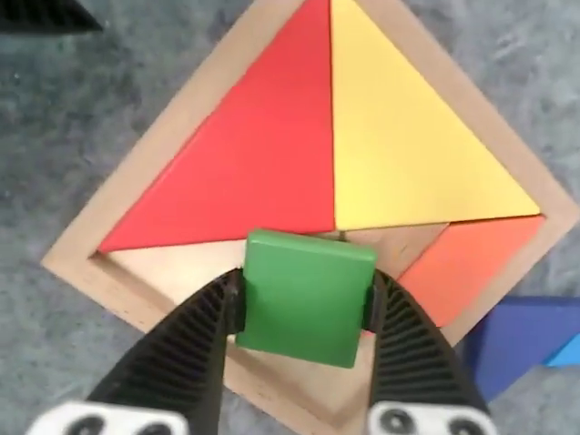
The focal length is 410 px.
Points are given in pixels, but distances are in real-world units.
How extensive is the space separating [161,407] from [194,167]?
0.205ft

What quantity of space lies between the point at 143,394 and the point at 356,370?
0.291 ft

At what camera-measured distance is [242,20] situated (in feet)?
0.357

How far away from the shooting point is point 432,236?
5.32 inches

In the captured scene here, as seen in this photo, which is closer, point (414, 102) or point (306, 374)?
point (414, 102)

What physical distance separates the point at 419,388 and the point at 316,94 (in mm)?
78

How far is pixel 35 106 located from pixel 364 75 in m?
0.091

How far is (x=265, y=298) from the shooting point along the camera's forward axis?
11.9cm

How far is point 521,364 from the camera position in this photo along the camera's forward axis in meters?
0.158

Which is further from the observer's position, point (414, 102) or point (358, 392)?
point (358, 392)

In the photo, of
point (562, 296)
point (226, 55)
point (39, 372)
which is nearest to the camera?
point (226, 55)

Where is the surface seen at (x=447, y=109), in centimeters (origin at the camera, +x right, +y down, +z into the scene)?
(4.7, -3.2, 12.4)

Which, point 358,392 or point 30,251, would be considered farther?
point 358,392

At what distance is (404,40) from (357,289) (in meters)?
0.071

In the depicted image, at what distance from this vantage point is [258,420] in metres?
0.154

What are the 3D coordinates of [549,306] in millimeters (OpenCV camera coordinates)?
(96, 33, 154)

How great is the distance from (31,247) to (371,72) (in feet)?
0.364

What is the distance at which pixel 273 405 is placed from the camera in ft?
0.469

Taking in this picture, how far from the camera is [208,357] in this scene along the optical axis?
9.1 centimetres

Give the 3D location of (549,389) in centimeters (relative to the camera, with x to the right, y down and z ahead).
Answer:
(10.9, 7.2, 17.5)

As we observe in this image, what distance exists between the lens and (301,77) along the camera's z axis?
115 mm

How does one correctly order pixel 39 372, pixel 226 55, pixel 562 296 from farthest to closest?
1. pixel 562 296
2. pixel 39 372
3. pixel 226 55

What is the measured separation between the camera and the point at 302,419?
0.148 meters
